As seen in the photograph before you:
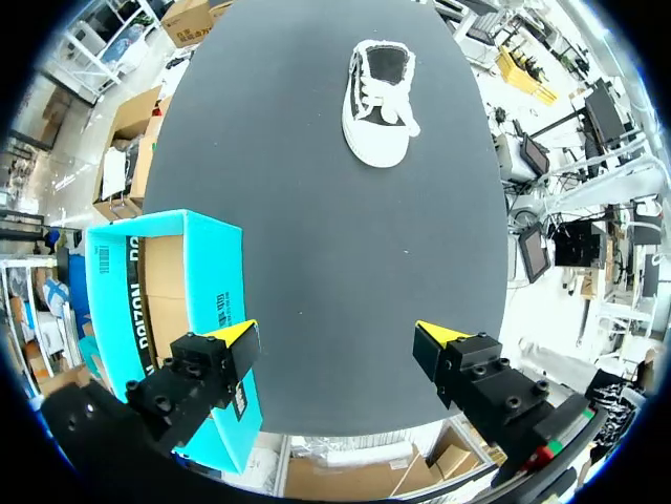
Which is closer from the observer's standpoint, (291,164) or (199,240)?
(199,240)

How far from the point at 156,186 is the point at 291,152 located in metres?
0.27

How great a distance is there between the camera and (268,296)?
1.008ft

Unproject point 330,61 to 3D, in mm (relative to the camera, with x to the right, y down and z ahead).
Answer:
(-13, -360, 320)

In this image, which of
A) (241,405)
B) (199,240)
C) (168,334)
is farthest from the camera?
(168,334)

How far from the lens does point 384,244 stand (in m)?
0.32

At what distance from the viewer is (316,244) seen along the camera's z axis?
31.2 centimetres

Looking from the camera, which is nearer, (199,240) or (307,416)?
(199,240)

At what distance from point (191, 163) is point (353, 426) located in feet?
1.82

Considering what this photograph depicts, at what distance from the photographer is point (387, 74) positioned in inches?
9.13

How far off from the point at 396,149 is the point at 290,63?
281 mm

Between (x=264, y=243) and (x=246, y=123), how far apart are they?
0.21 metres

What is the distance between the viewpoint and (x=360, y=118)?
27.1 centimetres

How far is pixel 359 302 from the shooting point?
0.32 m

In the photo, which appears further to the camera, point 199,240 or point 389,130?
point 389,130

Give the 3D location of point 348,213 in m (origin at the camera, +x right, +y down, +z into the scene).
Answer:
(0.016, -0.047, 0.316)

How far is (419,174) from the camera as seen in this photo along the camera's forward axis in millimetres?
324

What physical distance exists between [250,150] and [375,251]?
25.1cm

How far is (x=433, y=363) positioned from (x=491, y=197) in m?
0.38

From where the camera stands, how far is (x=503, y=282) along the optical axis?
0.33 meters

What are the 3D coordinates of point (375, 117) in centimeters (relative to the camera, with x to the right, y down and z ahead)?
(5.2, -17.7, 26.3)

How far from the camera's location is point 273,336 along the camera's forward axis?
1.005ft

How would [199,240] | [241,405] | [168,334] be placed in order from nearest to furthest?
[199,240] → [241,405] → [168,334]
